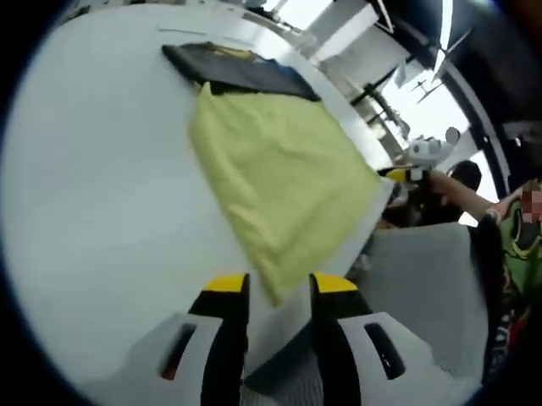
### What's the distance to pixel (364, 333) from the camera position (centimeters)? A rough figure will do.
5

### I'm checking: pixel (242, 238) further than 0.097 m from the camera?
Yes

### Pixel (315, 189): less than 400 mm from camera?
Yes

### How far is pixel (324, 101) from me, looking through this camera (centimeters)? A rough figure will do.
43

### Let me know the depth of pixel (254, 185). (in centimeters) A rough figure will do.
16

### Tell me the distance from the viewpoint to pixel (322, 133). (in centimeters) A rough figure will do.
30

